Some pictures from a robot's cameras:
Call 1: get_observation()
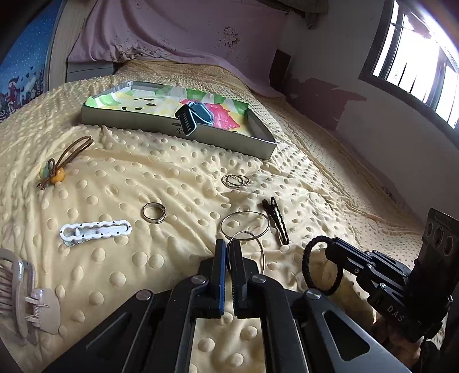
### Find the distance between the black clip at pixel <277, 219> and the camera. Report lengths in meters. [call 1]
approximately 0.178 m

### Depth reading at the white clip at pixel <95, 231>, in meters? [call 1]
approximately 0.100 m

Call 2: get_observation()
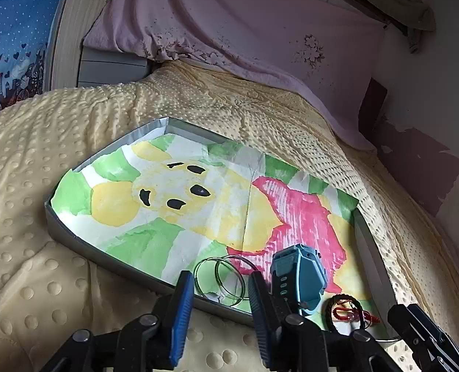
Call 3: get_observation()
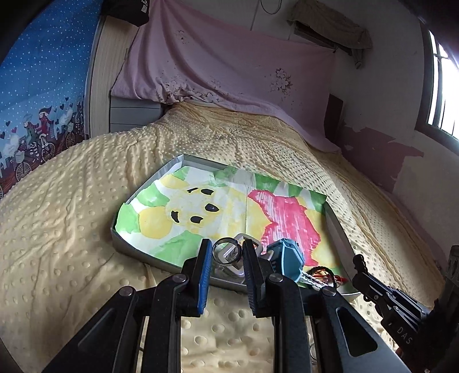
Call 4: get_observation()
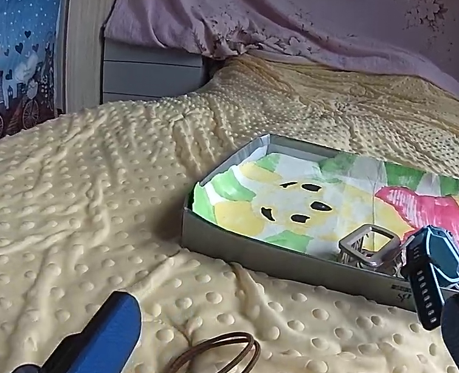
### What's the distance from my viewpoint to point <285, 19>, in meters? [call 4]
approximately 1.273 m

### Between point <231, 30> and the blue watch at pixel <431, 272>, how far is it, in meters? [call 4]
approximately 1.204 m

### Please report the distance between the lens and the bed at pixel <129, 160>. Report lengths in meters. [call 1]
approximately 0.166 m

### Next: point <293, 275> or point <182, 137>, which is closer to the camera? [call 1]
point <293, 275>

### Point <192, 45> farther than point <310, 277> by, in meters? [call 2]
approximately 0.831 m

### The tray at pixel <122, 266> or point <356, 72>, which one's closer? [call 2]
the tray at pixel <122, 266>

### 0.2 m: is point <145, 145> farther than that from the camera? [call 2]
yes

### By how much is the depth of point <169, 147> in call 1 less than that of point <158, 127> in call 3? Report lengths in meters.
0.339 m

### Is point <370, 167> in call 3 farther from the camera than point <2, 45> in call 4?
yes

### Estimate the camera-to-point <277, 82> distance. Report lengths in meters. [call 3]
approximately 1.176 m

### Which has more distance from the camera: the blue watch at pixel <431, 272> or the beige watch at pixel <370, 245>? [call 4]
the beige watch

